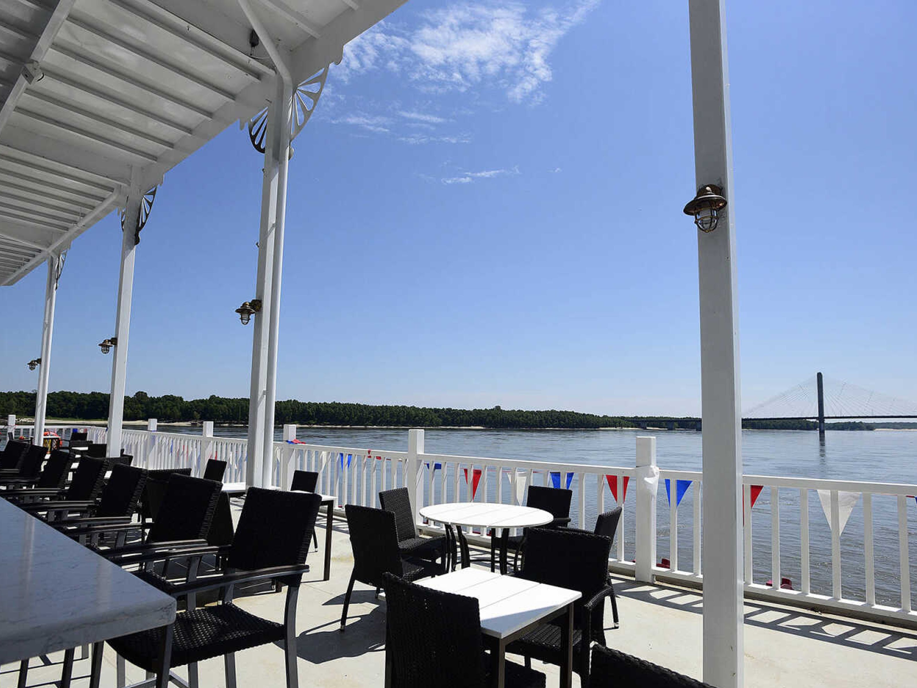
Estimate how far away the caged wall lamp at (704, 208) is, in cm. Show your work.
Opposite edges: (722, 189), (694, 223)
Physical size ≈ 18.8 cm
Apparent size = √((722 − 694)² + (223 − 189)²) = 44 px
Focal length ≈ 550 px
Distance from the camera = focal length × physical size ÷ apparent size = 550 × 18.8 ÷ 44 = 235.0 cm
